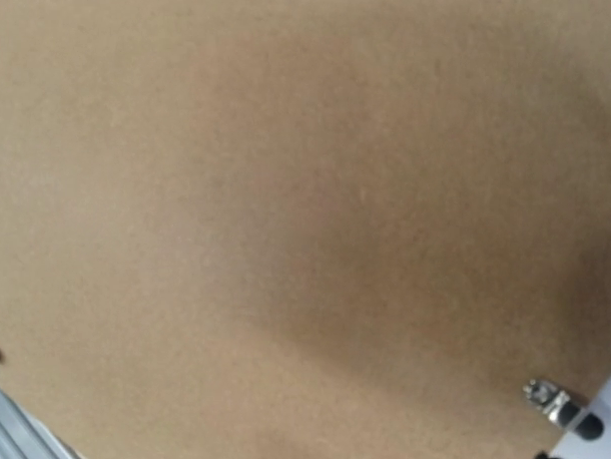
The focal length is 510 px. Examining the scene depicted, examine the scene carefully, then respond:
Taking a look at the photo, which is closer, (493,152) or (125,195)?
(493,152)

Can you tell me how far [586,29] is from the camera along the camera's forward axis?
10.7 centimetres

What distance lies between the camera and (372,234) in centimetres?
13.5

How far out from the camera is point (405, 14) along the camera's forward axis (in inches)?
4.72

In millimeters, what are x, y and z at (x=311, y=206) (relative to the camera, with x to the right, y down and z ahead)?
(2, -6, 140)

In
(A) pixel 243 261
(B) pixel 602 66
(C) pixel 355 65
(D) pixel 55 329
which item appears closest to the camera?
(B) pixel 602 66

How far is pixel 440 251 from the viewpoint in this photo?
5.12 inches

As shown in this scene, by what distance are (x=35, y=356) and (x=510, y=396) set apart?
173mm

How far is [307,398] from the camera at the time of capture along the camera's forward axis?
0.501ft

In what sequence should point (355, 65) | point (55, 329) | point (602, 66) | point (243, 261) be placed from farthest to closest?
point (55, 329) > point (243, 261) > point (355, 65) > point (602, 66)

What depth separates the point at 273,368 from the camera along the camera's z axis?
15.4cm

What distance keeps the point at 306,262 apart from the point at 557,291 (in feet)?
0.221

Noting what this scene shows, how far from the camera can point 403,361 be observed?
0.456 feet

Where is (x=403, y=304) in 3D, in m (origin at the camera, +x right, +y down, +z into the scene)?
(0.026, 0.020, 0.136)

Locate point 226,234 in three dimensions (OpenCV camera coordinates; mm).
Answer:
(-23, 1, 150)

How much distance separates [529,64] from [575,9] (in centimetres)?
1.8

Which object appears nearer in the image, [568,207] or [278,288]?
[568,207]

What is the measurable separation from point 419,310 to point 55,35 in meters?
0.142

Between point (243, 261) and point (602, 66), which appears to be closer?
point (602, 66)

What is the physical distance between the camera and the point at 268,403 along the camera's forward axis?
0.517 ft

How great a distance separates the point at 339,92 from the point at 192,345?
92 mm

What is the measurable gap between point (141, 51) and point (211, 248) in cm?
6.4

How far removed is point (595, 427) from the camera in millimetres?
119
